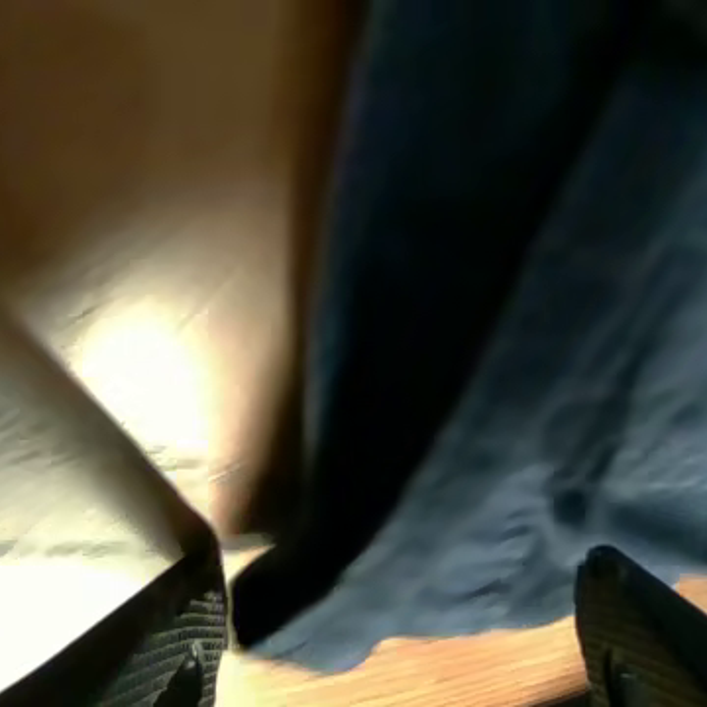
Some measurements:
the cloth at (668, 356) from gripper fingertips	54 millimetres.
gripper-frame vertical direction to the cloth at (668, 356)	Up.
